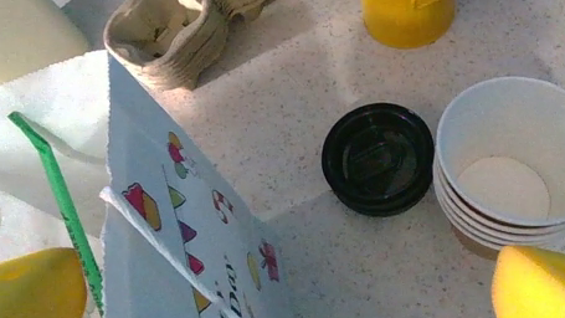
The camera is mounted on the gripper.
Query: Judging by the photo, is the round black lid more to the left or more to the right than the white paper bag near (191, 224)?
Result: right
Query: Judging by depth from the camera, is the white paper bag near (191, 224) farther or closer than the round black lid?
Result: closer
